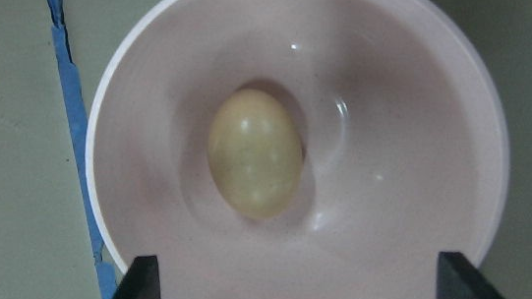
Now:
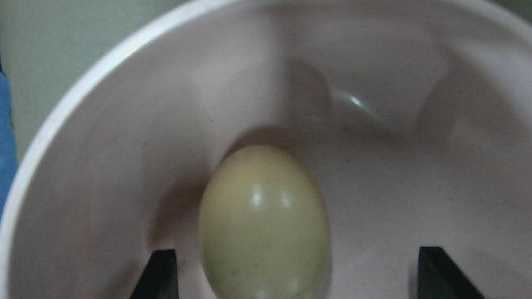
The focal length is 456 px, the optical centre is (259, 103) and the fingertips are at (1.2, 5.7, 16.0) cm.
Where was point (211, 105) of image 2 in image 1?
[215, 67]
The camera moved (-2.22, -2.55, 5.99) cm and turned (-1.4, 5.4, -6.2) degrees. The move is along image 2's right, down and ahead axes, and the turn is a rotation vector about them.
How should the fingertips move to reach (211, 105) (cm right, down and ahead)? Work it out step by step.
Match in image 1: (215, 67)
Lens distortion: small
With the camera's turn undone = (215, 67) rotated by (1.4, -5.4, 6.2) degrees = (176, 48)
Shift in y = 48 − 105 = -57 px
Pixels from centre = 48 − 103 = -55 px
Depth = (focal length × move down − pixels from centre × move ahead) / shift = (456 × (-2.55) − (-55) × 5.99) / (-57) = (-1162.8 − (-329.45)) / (-57) = -833.35 / (-57) = 14.6 cm
Right of the camera = (x − centre x) × depth / focal length = (211 − 259) × 14.6 / 456 = -1.5 cm
Down from the camera = (y − centre y) × depth / focal length = (105 − 103) × 14.6 / 456 = 0.1 cm
Offset = (right, down, depth) − fingertips = (-1.5, 0.1, 14.6) − (1.2, 5.7, 16.0) = (-2.7, -5.6, -1.4) cm
Between the fingers? no
